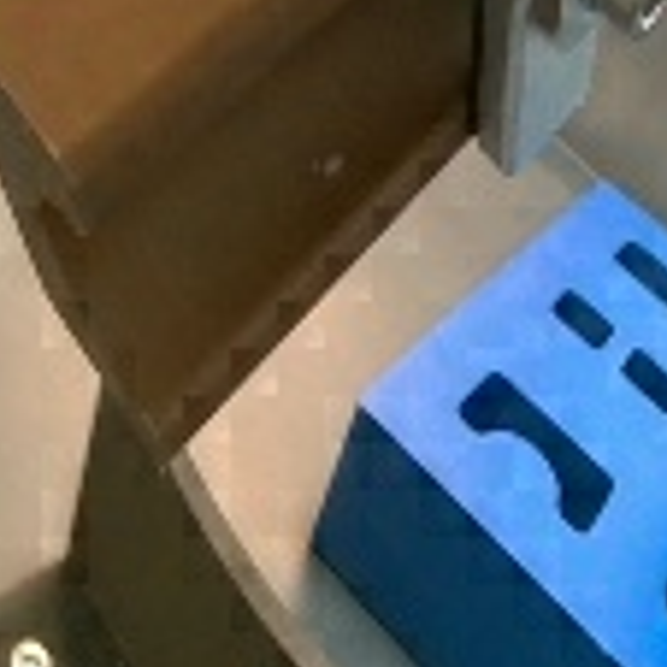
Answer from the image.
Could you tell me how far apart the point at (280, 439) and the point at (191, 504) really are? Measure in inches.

approx. 4.5in

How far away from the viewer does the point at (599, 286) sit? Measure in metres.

approx. 0.387m

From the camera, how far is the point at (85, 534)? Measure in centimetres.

approx. 26.4cm

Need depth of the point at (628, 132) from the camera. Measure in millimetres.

approx. 576mm

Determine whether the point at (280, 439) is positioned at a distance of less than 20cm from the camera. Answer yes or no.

no

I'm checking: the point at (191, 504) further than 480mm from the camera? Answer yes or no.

no

